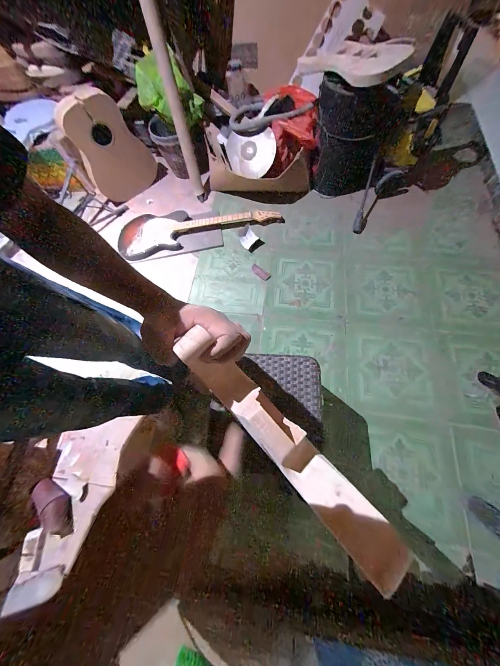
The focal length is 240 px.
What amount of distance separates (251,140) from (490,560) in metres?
1.983

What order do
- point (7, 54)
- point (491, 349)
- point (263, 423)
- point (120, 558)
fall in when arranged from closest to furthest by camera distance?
point (263, 423) → point (120, 558) → point (491, 349) → point (7, 54)

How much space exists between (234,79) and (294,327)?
1364 mm

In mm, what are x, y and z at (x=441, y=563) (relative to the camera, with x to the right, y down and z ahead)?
(648, 768, 829)

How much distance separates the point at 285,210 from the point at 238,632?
1830 millimetres

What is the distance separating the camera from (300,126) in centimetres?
114.9

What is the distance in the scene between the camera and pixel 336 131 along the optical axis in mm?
1127

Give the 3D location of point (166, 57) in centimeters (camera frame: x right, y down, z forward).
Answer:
(-39.0, -130.7, 105.6)

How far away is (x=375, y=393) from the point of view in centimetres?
102.4

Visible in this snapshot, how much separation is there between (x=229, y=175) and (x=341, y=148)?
62.3 cm

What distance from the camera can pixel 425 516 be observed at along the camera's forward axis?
858mm

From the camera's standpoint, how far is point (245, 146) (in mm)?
1223

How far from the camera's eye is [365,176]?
1.246 meters

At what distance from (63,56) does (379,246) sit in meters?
1.959

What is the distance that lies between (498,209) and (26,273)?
190.2 centimetres

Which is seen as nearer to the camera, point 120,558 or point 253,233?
point 120,558

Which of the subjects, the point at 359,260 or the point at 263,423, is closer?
the point at 263,423

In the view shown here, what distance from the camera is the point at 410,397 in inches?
40.20

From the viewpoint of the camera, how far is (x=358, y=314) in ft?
3.753

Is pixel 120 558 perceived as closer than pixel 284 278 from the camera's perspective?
Yes

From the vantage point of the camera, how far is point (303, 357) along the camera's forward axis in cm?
63.5

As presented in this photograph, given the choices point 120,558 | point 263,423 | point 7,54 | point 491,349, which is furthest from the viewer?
point 7,54

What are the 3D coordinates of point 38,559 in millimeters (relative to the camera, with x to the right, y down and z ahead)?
(-718, 763, 884)
